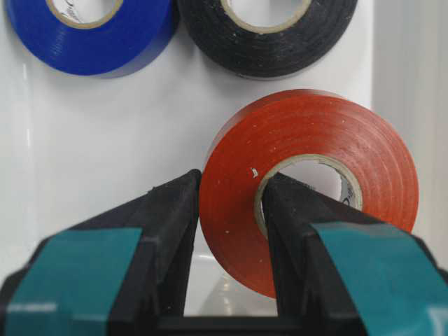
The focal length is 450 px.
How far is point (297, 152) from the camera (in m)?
0.13
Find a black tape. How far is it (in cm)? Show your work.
Position in the image: (250, 54)
Endpoints: (193, 39), (338, 39)
Apparent span = 338 - 193 = 145 px
Real span ≈ 5.5 cm
Depth = focal length * real span / apparent span = 450 * 5.5 / 145 = 17.1 cm
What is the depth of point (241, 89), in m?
0.19
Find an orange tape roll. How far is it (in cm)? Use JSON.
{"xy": [288, 127], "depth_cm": 12.6}
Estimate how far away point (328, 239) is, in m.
0.08
